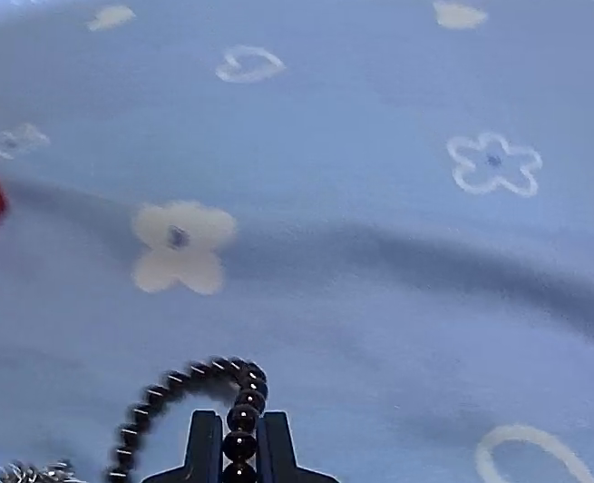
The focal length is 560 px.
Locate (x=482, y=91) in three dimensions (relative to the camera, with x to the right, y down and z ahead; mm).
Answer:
(96, -77, 269)

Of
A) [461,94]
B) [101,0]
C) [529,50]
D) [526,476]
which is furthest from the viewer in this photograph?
[101,0]

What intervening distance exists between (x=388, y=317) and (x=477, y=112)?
131 mm

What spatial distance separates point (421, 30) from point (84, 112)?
20.3 centimetres

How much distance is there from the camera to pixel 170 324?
0.187 meters

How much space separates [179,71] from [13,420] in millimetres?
217

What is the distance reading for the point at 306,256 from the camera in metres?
0.199

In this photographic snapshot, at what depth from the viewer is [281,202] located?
22.1 cm

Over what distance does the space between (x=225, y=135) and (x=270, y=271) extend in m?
0.091

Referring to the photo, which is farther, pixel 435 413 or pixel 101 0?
pixel 101 0

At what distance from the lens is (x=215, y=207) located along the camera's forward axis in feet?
0.705

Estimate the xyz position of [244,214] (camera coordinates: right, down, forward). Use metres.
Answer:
(-0.020, -0.010, 0.211)

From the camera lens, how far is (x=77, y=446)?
157 millimetres

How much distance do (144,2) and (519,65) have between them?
0.272 metres

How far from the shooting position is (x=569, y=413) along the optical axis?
0.146 meters

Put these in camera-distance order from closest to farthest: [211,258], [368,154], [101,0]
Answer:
[211,258] < [368,154] < [101,0]

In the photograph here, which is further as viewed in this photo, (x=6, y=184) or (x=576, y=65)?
(x=576, y=65)

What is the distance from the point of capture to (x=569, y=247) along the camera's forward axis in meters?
0.190

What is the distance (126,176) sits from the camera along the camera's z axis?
247 millimetres

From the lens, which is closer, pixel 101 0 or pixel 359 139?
pixel 359 139

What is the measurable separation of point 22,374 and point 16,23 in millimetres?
359

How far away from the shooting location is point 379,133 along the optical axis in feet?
0.825

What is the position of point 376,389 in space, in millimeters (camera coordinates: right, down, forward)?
(24, 44, 161)
